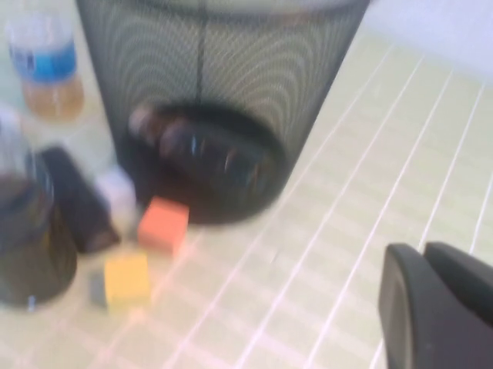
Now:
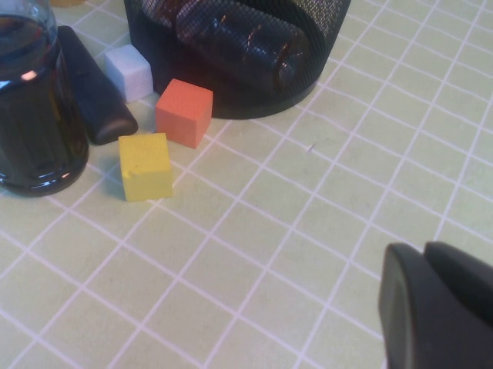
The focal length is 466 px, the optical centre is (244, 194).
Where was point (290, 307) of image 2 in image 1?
out of view
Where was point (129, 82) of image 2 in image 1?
[114, 199]
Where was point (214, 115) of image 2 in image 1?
[191, 223]
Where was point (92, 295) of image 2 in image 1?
out of view
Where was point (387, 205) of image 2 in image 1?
[342, 310]
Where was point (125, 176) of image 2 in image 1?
[108, 297]
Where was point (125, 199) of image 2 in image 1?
[108, 311]
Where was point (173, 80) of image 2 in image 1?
[154, 197]
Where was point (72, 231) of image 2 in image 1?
[60, 345]
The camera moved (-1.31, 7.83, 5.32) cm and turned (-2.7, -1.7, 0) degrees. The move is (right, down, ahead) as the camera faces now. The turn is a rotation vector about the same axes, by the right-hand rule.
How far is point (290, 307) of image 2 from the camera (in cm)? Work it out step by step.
Match in image 1: out of view, so can't triangulate
Depth ≈ 32.5 cm
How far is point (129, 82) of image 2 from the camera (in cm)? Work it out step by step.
Match in image 1: (114, 199)
Lens distortion: small
Corrected for the turn = (114, 199) rotated by (2.7, 1.7, 0) degrees = (129, 177)
Disparity in y = 177 − 82 = 95 px
Pixels from centre = 177 − 194 = -17 px
Depth = (focal length × move down − pixels from centre × move ahead) ÷ disparity = (466 × 7.83 − (-17) × 5.32) ÷ 95 = (3648.78 − (-90.44)) ÷ 95 = 3739.22 ÷ 95 = 39.4 cm
